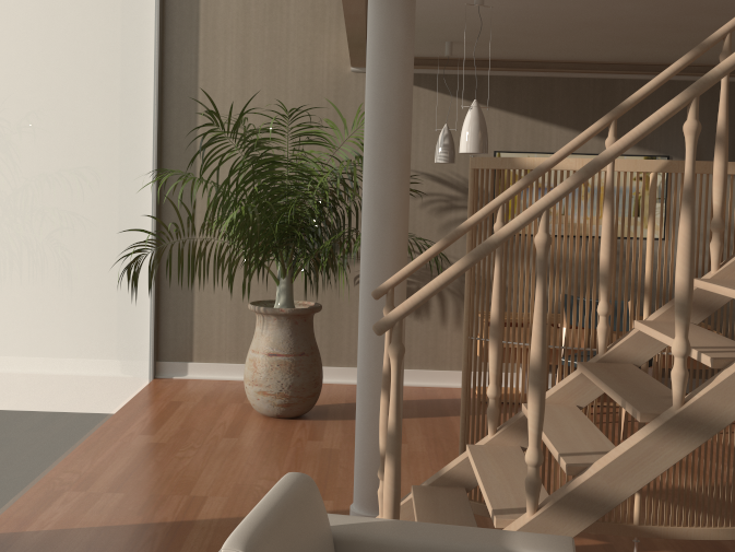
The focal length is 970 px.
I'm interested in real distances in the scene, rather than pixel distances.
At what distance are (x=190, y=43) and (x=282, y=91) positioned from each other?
0.78m

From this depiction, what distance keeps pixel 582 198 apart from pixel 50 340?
4.14 meters

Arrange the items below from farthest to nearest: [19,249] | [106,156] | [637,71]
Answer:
[637,71] → [106,156] → [19,249]

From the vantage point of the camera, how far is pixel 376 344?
4064 millimetres

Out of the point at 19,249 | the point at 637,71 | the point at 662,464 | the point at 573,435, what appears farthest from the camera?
the point at 637,71

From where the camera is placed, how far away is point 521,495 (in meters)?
3.21

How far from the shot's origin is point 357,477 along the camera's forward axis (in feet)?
13.6

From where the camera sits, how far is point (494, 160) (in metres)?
4.09

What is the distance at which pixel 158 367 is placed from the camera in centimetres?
745

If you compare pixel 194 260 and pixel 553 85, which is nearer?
pixel 194 260

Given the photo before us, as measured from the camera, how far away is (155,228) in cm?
727

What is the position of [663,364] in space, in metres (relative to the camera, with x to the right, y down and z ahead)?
(2.08, 0.62, 6.89)

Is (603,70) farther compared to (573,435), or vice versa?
(603,70)

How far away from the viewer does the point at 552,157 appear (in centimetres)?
375

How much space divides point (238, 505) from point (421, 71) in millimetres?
3877

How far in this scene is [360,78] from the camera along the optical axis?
7266mm

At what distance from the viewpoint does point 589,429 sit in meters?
3.43

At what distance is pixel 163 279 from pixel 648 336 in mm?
4487

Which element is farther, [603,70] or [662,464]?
[603,70]

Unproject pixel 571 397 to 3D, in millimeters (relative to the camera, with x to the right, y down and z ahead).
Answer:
(796, 472, 3813)

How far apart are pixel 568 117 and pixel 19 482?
4699 mm

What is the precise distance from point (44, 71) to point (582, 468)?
324cm

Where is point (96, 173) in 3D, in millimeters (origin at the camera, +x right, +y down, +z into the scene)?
(-1601, -607, 5673)
